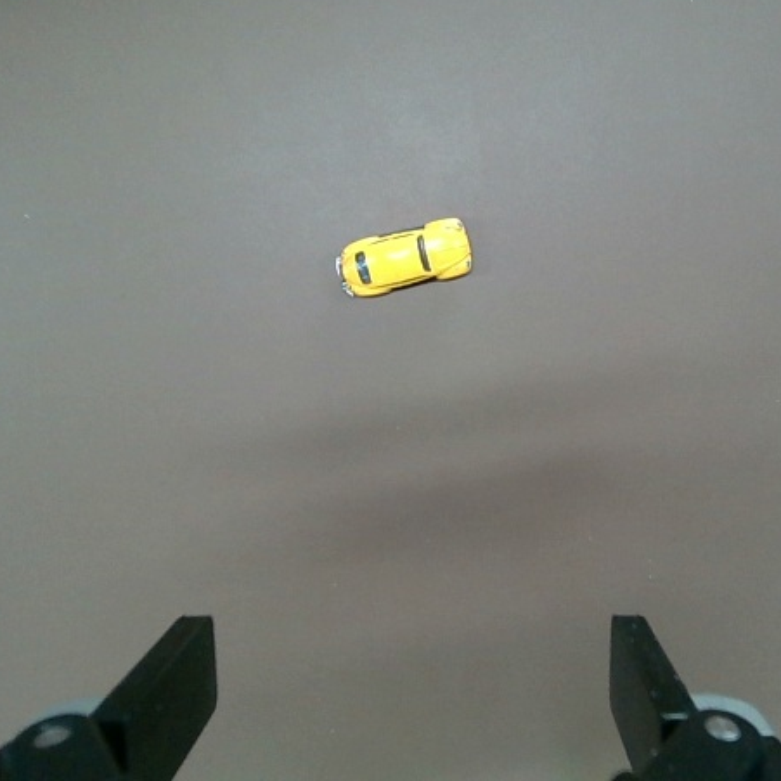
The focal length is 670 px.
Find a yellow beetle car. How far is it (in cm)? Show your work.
Position in the image: (376, 265)
Edges: (338, 276), (470, 243)
Apparent size = sqrt((470 - 338)**2 + (276 - 243)**2) = 136 px
Physical size ~ 11.2 cm
Depth = focal length * physical size / apparent size = 670 * 11.2 / 136 = 55.2 cm
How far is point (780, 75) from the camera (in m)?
0.542
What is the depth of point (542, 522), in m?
0.608
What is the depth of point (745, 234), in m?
0.565
